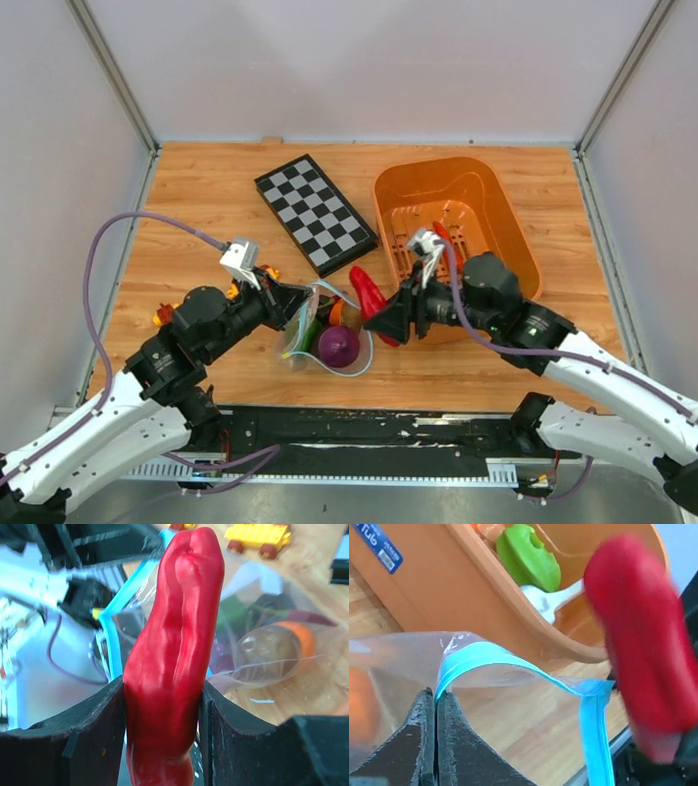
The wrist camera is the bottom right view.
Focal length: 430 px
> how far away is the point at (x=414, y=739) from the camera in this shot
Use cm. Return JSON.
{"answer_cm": 9.9}
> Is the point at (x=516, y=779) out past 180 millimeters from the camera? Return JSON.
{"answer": false}
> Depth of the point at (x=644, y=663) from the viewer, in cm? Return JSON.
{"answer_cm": 18.7}
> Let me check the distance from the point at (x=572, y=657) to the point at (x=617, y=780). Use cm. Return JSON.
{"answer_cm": 29.4}
